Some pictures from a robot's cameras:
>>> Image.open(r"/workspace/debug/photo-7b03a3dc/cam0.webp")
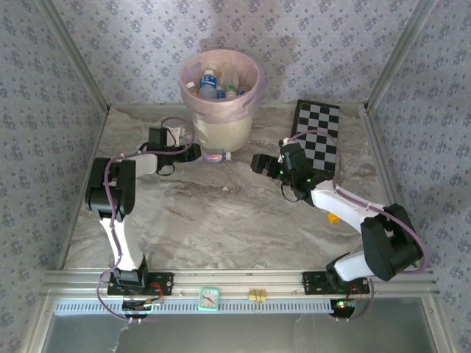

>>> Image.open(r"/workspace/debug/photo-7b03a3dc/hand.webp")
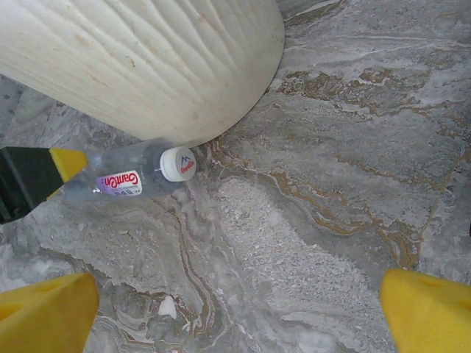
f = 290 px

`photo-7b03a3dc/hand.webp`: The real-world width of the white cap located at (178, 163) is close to 1.3 inches.
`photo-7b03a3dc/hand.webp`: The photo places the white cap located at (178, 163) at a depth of 10.3 inches.
